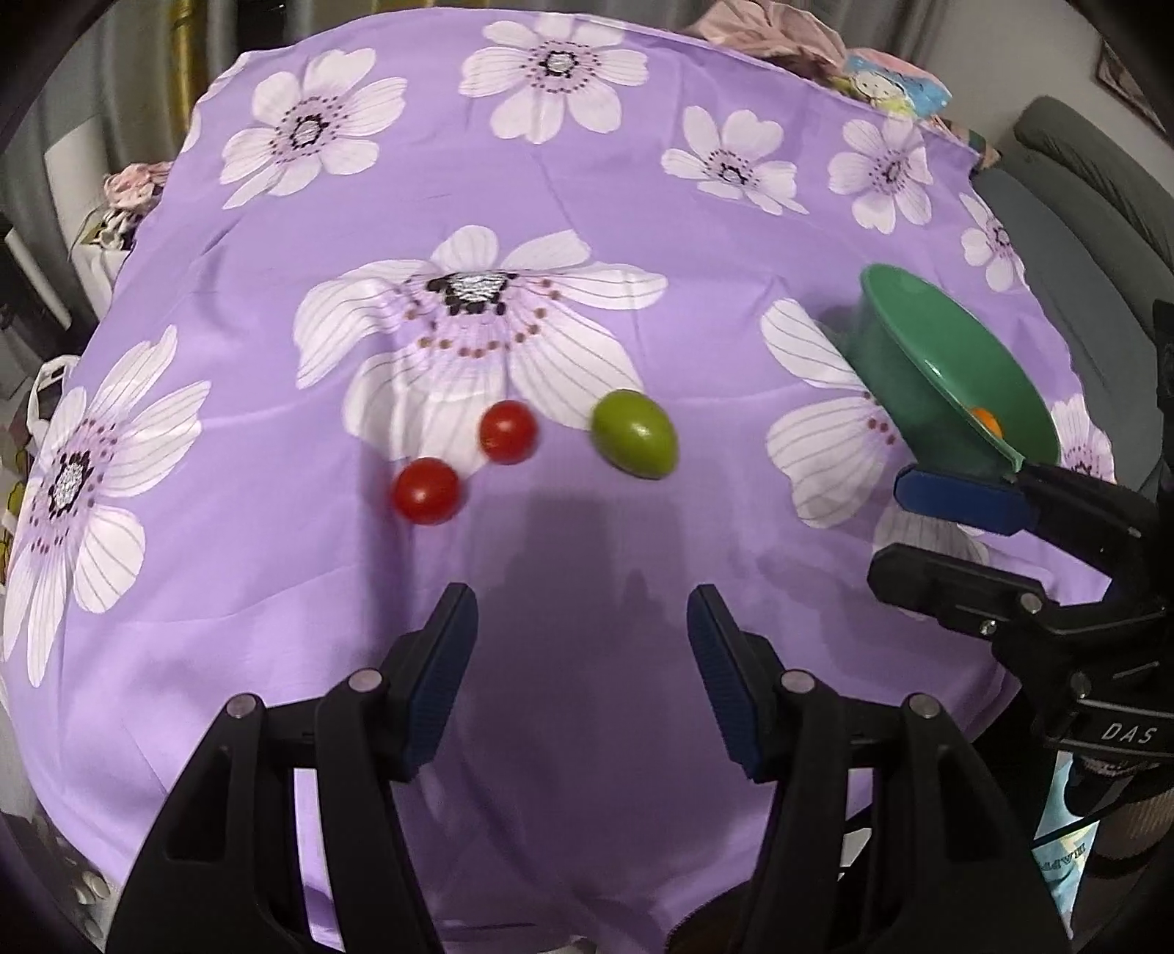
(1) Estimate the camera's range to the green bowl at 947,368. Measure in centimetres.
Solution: 30.4 centimetres.
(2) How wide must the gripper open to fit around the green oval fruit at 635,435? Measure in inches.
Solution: 1.8 inches.
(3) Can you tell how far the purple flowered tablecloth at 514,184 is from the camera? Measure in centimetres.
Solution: 38.0 centimetres.
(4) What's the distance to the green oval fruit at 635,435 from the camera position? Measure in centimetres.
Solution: 19.5 centimetres.
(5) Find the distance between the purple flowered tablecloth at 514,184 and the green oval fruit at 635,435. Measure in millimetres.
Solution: 348 millimetres.
